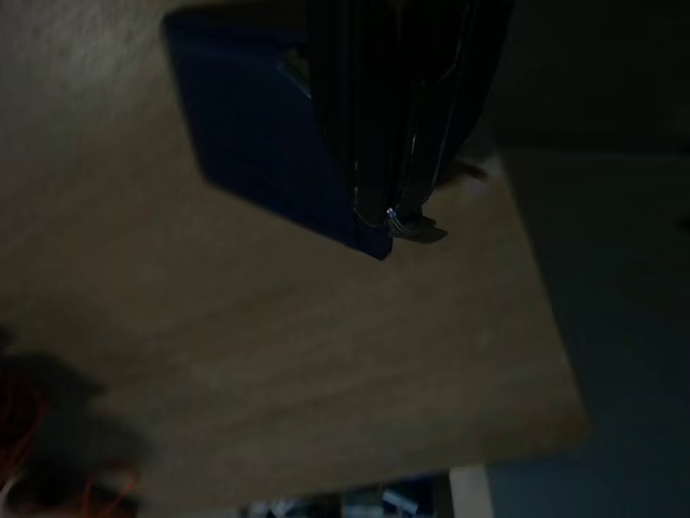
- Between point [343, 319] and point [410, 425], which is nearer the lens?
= point [343, 319]
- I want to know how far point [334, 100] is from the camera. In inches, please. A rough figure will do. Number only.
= 3
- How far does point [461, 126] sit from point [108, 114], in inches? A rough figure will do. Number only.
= 7
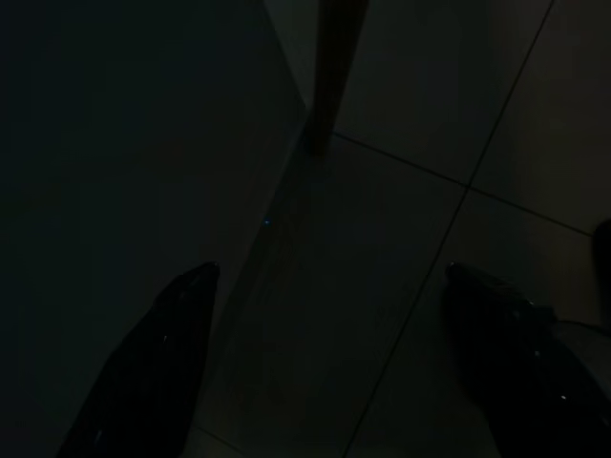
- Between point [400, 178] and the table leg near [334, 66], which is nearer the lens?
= table leg near [334, 66]
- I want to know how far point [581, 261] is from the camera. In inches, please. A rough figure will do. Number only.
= 24
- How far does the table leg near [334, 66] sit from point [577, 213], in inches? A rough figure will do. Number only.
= 19
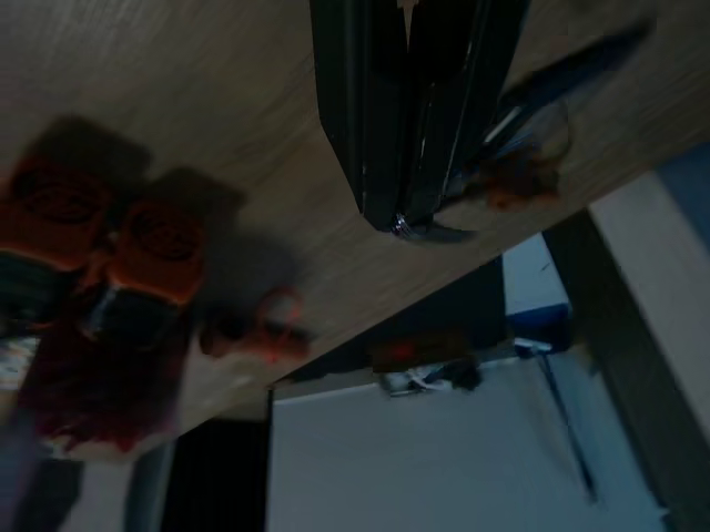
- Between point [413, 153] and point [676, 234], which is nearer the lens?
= point [413, 153]
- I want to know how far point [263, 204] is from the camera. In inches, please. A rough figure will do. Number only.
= 14
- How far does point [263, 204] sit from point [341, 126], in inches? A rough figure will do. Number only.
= 12
